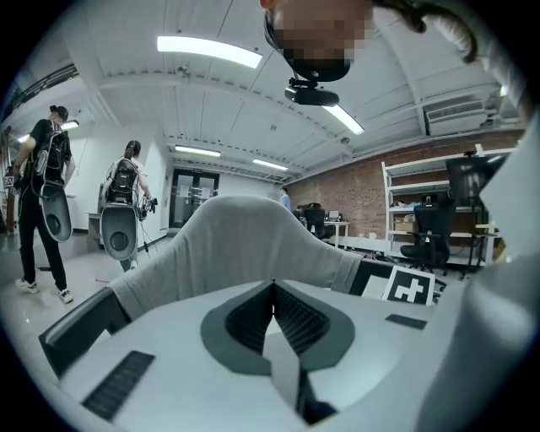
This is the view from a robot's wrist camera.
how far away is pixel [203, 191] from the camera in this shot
About 4262 mm.
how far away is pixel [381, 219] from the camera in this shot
About 2541 mm.
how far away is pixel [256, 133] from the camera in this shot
About 2864 mm.
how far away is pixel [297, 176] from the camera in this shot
About 5127 mm.
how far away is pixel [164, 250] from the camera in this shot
About 198 mm.
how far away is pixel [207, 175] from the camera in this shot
About 4326 mm.
